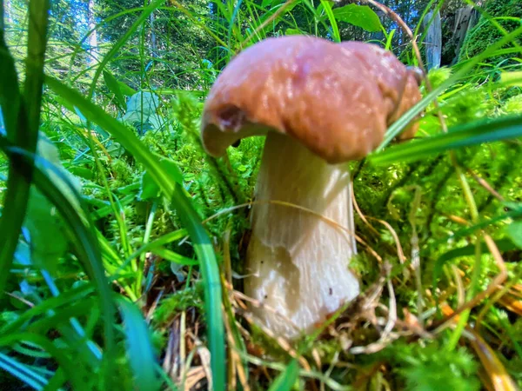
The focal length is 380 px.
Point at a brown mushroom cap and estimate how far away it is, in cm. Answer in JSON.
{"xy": [309, 96], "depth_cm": 13.4}
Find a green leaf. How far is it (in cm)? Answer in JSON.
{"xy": [48, 213], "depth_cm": 15.1}
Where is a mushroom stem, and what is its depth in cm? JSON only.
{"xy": [300, 238], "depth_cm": 17.7}
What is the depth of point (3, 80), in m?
0.13
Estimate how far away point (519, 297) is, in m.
0.16
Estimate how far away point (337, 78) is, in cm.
13.8
